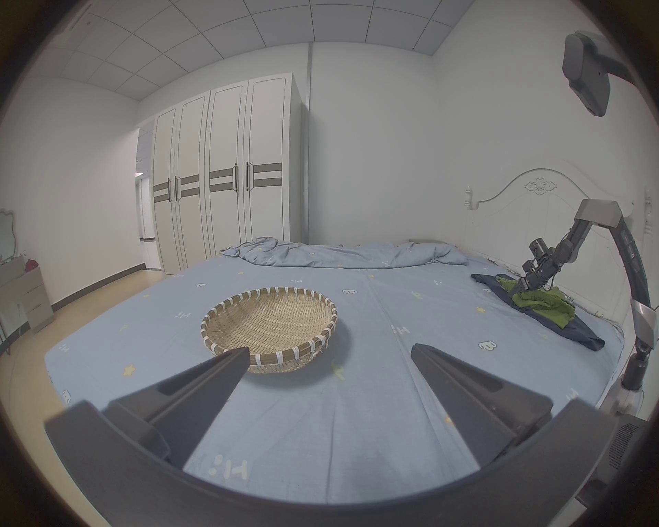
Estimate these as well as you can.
[request] What's the extra depth of the surface at [334, 227] beyond the surface at [291, 332] in millimeters? Reply in plain English.
[reply] Close to 1506 millimetres.
[request] Estimate the distance from the camera to the surface at [278, 163]. Answer in millimeters. Reply in plain English.
[reply] About 1255 millimetres from the camera.
[request] If I'm looking through this camera, how far away is the surface at [333, 282] in millimeters? Reply in plain English.
[reply] Roughly 704 millimetres from the viewpoint.
[request] Who is nearer to the camera, the surface at [307, 129] or the surface at [312, 418]? Reply in plain English.
[reply] Closer: the surface at [312, 418]
[request] How far is the surface at [284, 423] from me, looking through this camera in millimeters? Reply in plain English.
[reply] Approximately 194 millimetres.
